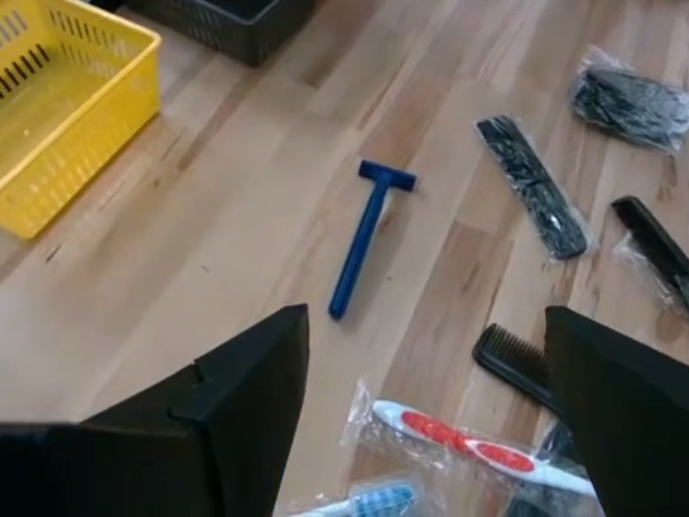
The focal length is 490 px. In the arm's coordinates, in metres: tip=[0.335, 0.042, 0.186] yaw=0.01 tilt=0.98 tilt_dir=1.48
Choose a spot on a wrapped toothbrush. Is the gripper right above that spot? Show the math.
Wrapped toothbrush: at (457, 442)
Spot straight below the gripper: (358, 483)
Gap right in the image ≈ 0.051 m
Gap up in the image ≈ 0.019 m
Image right, in the arm's axes = (cos(yaw), sin(yaw)) = (cos(0.01), sin(0.01)) = (1.000, 0.010)
Image up, in the arm's axes = (-sin(yaw), cos(yaw)) = (-0.010, 1.000)
Move = gap right × image right + gap up × image up = 0.051 × (1.000, 0.010) + 0.019 × (-0.010, 1.000) = (0.051, 0.020) m
Goal = tip + move = (0.335, 0.042) + (0.051, 0.020) = (0.386, 0.062) m
Distance to move = √(0.051² + 0.020²) = 0.055 m
Lined up (within 0.02 m)? 0.055 ≥ 0.02, so no
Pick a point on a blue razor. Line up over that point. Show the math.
Blue razor: at (363, 239)
Spot straight below the gripper: (358, 483)
Gap right in the image ≈ -0.003 m
Gap up in the image ≈ 0.137 m
Image right, in the arm's axes = (cos(yaw), sin(yaw)) = (cos(0.01), sin(0.01)) = (1.000, 0.010)
Image up, in the arm's axes = (-sin(yaw), cos(yaw)) = (-0.010, 1.000)
Move = gap right × image right + gap up × image up = -0.003 × (1.000, 0.010) + 0.137 × (-0.010, 1.000) = (-0.004, 0.137) m
Goal = tip + move = (0.335, 0.042) + (-0.004, 0.137) = (0.331, 0.179) m
Distance to move = √((-0.004)² + 0.137²) = 0.137 m
Lined up before the move (within 0.02 m)? 0.137 ≥ 0.02, so no
